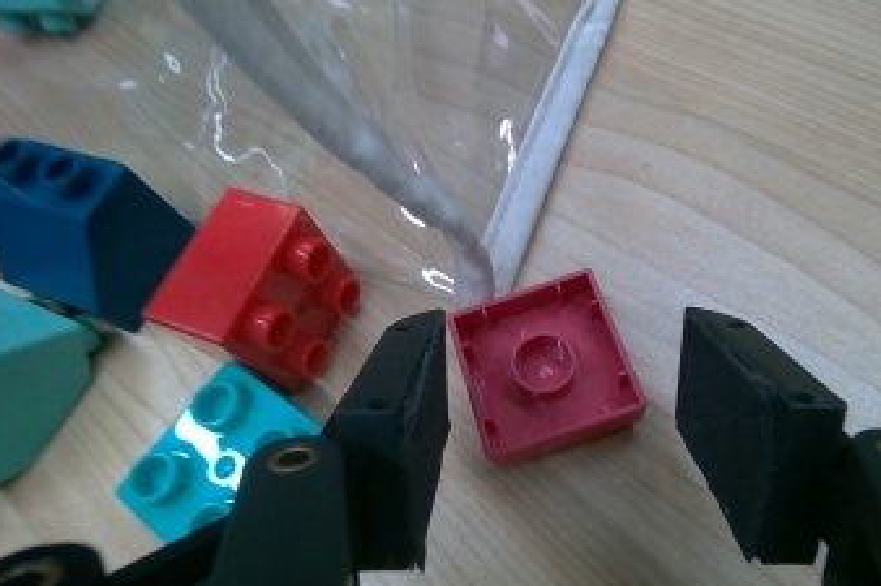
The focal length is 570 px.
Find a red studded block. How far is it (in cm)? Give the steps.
Location: (259, 282)
Edges: (189, 243), (337, 326)
Apparent span = √((337 - 189)² + (326 - 243)²) = 170 px
Physical span ≈ 3.5 cm
Distance from the camera = focal length · physical span / apparent span = 570 · 3.5 / 170 = 11.7 cm
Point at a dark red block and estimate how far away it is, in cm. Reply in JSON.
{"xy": [548, 363], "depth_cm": 11.5}
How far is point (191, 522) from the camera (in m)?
0.098
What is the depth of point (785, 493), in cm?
6.9
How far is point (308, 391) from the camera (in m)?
0.129
